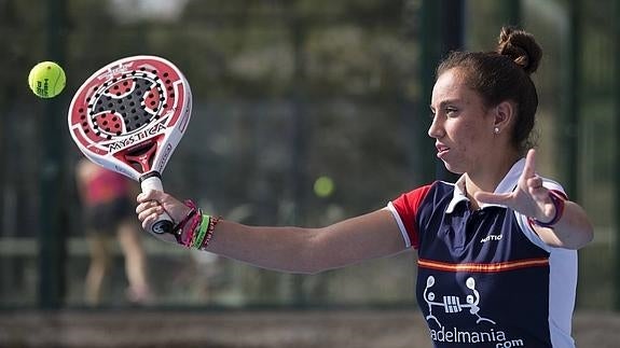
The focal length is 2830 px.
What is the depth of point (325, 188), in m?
16.64
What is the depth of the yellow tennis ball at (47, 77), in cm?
753.5
